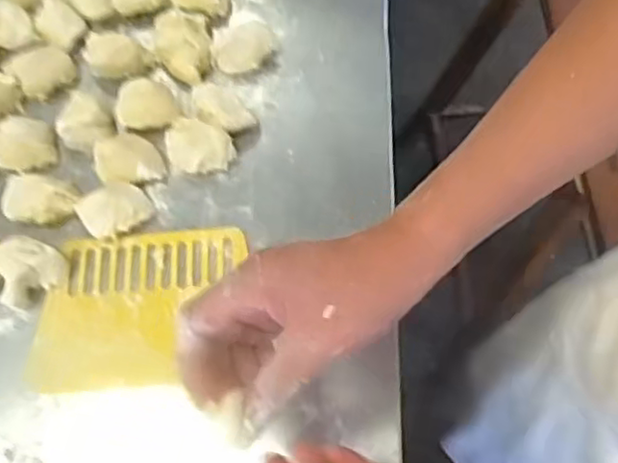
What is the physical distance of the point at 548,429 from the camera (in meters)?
0.57

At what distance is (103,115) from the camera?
21.46 inches

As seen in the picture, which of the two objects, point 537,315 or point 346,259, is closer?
point 346,259

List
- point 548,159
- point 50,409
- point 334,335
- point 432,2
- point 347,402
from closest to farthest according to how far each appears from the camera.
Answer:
point 334,335, point 548,159, point 50,409, point 347,402, point 432,2

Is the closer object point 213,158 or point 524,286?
point 213,158

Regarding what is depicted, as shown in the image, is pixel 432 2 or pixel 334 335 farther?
pixel 432 2

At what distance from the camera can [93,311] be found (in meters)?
0.50

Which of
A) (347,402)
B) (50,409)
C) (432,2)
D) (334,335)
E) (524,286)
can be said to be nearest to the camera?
(334,335)

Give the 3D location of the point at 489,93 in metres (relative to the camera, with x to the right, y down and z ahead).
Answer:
(0.367, -0.280, 1.327)

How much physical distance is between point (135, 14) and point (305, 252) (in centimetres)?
35.9

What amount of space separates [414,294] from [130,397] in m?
0.24

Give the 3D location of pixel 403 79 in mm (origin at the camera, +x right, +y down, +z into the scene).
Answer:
(254, -410, 1767)

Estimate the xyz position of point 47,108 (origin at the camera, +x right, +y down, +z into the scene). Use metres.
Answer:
(-0.228, -0.108, 0.582)

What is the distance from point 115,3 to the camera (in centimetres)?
59.6

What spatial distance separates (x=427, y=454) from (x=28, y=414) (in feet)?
2.95

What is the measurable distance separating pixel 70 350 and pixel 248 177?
0.19 meters

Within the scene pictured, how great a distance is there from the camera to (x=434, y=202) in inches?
14.43

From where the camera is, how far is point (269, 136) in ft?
1.81

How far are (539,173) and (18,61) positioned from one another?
0.44 metres

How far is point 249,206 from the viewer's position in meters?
0.53

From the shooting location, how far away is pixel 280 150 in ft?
1.80

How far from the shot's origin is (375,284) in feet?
1.15

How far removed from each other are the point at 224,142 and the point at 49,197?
0.466 ft
